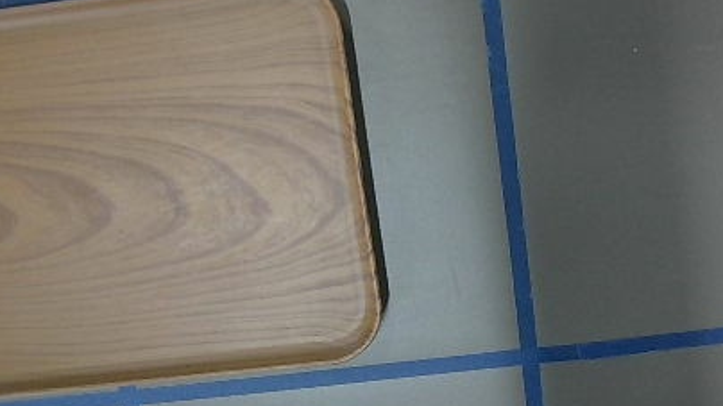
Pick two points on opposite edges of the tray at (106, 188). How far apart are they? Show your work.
True size ~ 22.5 cm
Edge pixels: (76, 1), (125, 380)
Apparent size = sqrt((125 - 76)**2 + (380 - 1)**2) = 382 px
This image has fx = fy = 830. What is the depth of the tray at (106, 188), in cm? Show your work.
Distance = focal length * true size / apparent size = 830 * 22.5 / 382 = 48.9 cm
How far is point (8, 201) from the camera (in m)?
0.48
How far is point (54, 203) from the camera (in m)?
0.48
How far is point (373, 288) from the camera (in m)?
0.48
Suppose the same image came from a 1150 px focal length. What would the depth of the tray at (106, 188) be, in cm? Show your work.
Distance = focal length * true size / apparent size = 1150 * 22.5 / 382 = 67.7 cm
